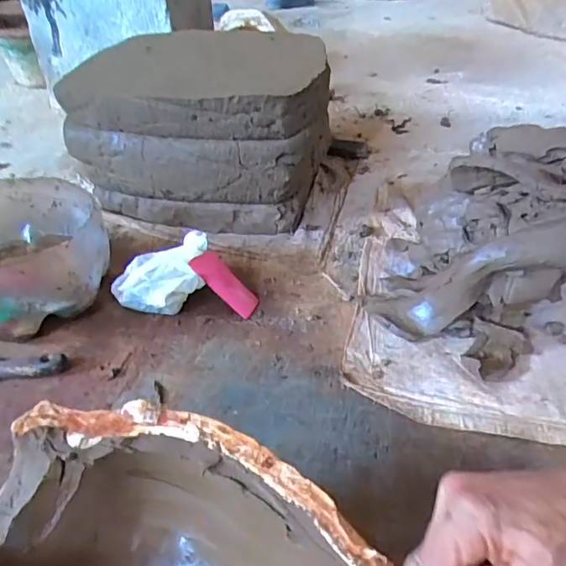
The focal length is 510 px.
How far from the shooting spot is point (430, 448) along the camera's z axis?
547 mm

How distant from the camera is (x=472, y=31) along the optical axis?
6.119ft

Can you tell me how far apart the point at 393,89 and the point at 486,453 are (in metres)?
1.167

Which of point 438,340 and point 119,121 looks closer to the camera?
point 438,340

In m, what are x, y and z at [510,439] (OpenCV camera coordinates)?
(0.245, 0.168, 0.552)

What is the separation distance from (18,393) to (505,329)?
596mm

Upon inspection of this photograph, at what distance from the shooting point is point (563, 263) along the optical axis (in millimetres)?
557

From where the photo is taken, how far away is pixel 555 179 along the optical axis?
0.583 meters

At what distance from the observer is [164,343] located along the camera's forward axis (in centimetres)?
67.5

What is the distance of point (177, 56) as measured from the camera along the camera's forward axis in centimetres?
95.0

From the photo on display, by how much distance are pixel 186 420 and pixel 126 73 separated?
29.65 inches

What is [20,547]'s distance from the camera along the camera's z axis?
0.377 meters

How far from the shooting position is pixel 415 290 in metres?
0.693

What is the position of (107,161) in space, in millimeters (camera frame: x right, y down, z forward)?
(-284, -196, 830)

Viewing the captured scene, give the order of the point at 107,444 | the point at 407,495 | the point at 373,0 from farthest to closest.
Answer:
the point at 373,0
the point at 407,495
the point at 107,444

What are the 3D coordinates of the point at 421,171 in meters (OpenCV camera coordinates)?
(0.270, -0.218, 1.007)

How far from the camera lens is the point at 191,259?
698 millimetres

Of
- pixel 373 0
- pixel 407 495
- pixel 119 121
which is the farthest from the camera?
pixel 373 0

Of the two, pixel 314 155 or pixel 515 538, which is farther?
pixel 314 155

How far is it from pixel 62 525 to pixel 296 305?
16.28 inches

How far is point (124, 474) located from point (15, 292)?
0.343m

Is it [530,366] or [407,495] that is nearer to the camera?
[407,495]
